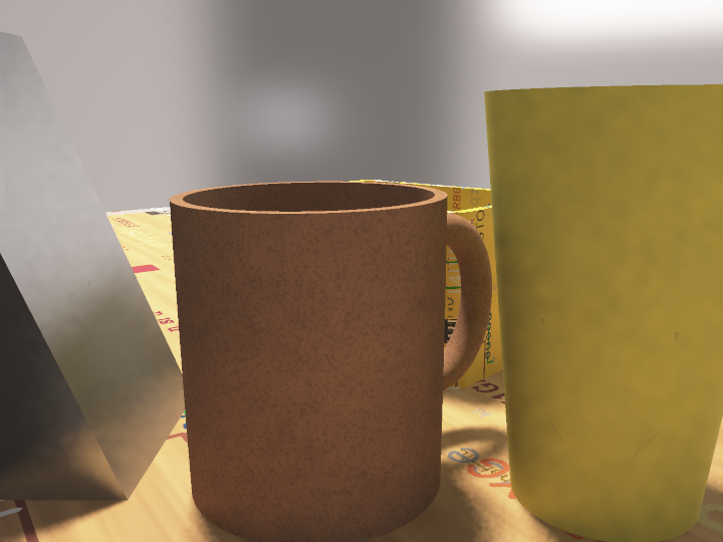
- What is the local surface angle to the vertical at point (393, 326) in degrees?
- 0 deg
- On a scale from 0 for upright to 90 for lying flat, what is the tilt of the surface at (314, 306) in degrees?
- 0 deg
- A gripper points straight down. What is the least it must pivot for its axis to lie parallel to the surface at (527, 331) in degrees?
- 6 deg
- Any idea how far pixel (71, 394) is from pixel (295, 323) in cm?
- 6.9 cm
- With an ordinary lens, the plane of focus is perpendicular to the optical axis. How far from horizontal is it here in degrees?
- 77 deg
